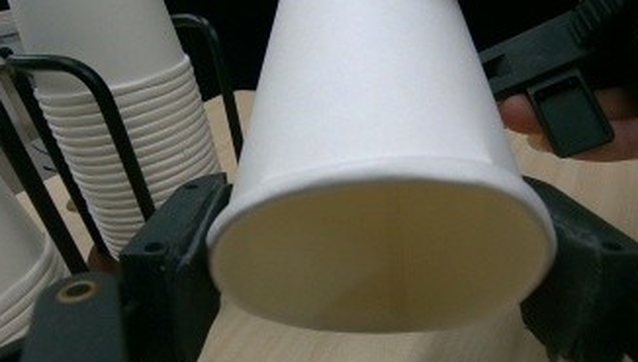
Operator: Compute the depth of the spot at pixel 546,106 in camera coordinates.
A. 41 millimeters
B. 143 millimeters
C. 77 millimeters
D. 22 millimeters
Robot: B
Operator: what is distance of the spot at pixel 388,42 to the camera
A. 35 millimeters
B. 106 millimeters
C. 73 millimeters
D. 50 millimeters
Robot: C
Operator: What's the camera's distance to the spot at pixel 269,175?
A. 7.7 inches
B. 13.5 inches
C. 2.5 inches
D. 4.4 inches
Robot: C
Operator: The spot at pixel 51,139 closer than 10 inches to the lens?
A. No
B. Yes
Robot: B
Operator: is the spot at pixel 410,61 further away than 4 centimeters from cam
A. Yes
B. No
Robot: A
